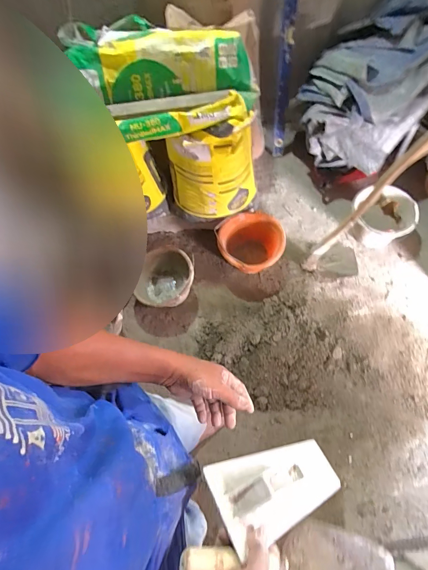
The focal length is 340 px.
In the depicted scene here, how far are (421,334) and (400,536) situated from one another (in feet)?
2.34

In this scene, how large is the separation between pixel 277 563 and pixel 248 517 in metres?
0.06

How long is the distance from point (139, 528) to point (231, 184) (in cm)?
109.3

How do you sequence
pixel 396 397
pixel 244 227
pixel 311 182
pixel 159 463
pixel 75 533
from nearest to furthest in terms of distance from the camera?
pixel 75 533
pixel 159 463
pixel 396 397
pixel 244 227
pixel 311 182

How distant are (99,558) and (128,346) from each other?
0.26 metres

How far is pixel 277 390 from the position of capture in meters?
1.22

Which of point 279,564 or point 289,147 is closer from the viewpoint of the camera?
point 279,564

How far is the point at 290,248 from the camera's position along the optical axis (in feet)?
5.04

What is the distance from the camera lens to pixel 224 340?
4.267ft

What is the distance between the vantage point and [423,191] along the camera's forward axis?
1.58 meters

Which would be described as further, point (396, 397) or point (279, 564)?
point (396, 397)

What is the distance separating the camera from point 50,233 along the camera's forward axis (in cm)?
168.3

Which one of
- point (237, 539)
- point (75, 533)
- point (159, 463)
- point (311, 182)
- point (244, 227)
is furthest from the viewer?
point (311, 182)

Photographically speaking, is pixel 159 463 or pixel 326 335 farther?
pixel 326 335

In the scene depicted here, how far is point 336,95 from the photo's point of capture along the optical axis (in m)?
1.26

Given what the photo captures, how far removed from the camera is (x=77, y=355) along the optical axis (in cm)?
43.7

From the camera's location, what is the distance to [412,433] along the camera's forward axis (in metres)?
1.14

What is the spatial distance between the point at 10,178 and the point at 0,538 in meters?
1.73

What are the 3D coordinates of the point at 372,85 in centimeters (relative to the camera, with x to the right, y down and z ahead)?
(56.3, -69.5, 121.0)

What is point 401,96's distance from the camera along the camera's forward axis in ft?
4.05

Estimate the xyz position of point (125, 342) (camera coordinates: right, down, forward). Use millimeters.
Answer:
(-124, 85, 484)

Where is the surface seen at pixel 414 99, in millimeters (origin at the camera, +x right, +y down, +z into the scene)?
(739, -674, 1249)

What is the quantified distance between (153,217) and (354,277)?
907 millimetres
